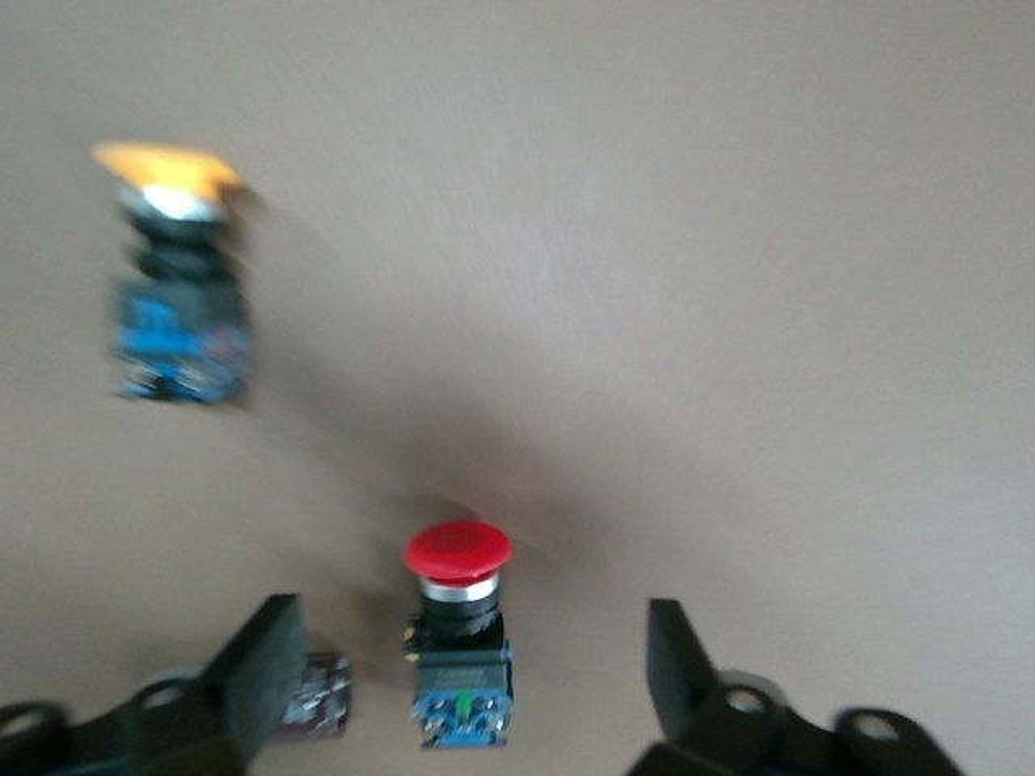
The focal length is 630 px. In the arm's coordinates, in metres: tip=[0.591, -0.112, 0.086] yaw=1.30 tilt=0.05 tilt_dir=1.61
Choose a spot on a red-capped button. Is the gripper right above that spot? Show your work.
Red-capped button: at (458, 553)
Where the gripper would land: (481, 532)
Gap right in the picture ≈ -0.008 m
Gap up in the picture ≈ -0.004 m
Picture right, in the arm's axes = (cos(yaw), sin(yaw)) = (cos(1.30), sin(1.30)) = (0.267, 0.964)
Picture up, in the arm's axes = (-sin(yaw), cos(yaw)) = (-0.964, 0.267)
Move = gap right × picture right + gap up × picture up = -0.008 × (0.267, 0.964) + (-0.004) × (-0.964, 0.267) = (0.002, -0.009) m
New position = tip + move = (0.591, -0.112) + (0.002, -0.009) = (0.593, -0.121) m
Length of the move = √(0.002² + (-0.009)²) = 0.009 m
Lined up (within 0.02 m)? 0.009 < 0.02, so yes
